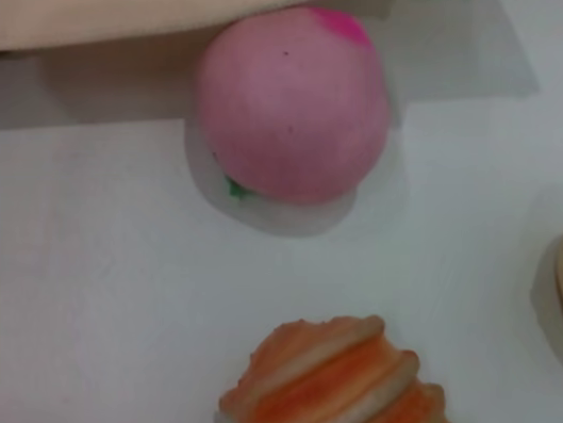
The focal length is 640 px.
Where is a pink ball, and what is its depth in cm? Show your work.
Position in the image: (293, 110)
Endpoints: (274, 13), (310, 202)
Apparent size = √((310 − 274)² + (202 − 13)²) = 192 px
Physical size ≈ 5.6 cm
Depth = focal length × physical size ÷ apparent size = 640 × 5.6 ÷ 192 = 18.7 cm
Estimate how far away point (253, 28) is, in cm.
18.5
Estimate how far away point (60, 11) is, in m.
0.19
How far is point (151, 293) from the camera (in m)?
0.20
